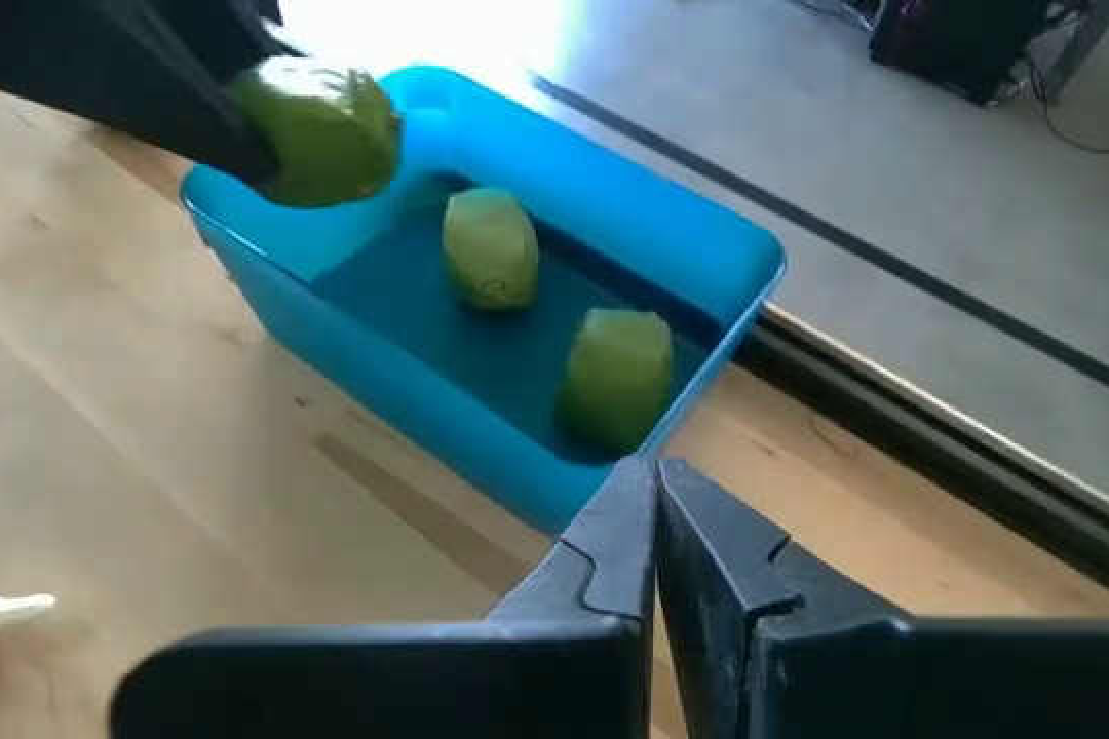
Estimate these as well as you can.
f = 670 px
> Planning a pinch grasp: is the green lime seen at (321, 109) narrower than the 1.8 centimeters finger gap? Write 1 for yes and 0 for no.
0
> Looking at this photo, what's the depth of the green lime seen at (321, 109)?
19.1 centimeters
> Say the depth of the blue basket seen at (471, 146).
30.2 centimeters
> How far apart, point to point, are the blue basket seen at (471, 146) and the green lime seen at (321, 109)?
11.6 centimeters
